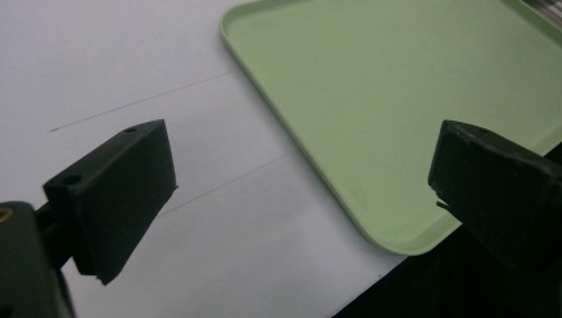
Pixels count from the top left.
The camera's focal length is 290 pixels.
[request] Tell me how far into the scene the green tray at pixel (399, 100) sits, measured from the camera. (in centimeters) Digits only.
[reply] 26.2
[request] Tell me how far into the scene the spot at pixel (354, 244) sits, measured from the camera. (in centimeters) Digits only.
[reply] 20.1
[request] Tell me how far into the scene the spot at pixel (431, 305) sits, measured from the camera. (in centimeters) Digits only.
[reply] 19.2
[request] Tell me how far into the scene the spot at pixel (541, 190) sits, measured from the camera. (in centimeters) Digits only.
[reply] 6.1
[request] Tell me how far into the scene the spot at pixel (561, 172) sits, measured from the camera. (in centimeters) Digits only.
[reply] 6.0
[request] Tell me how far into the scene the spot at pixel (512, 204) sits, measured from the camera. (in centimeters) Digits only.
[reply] 6.7
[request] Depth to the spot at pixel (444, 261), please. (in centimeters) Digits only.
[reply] 20.2
